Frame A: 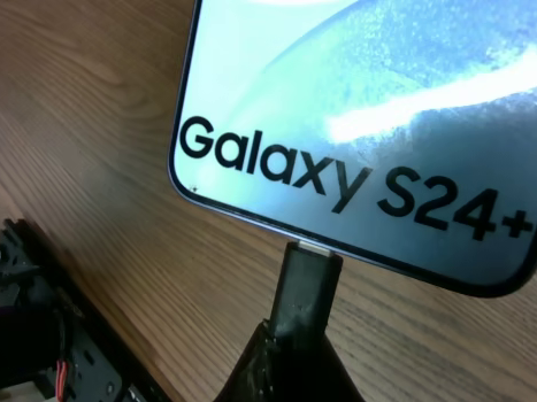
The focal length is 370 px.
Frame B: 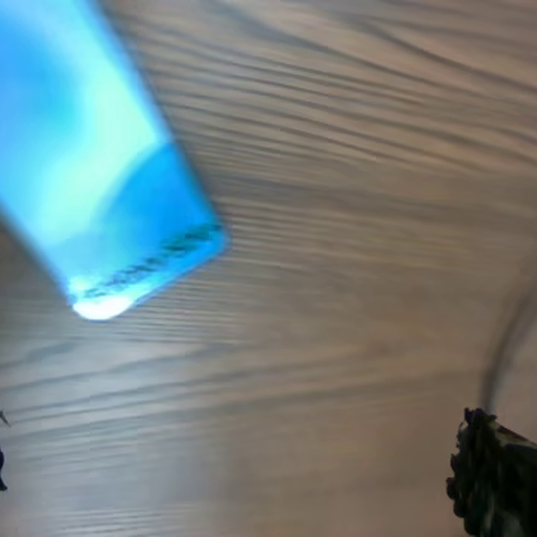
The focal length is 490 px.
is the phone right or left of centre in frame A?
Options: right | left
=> right
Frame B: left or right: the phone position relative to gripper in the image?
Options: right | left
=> left
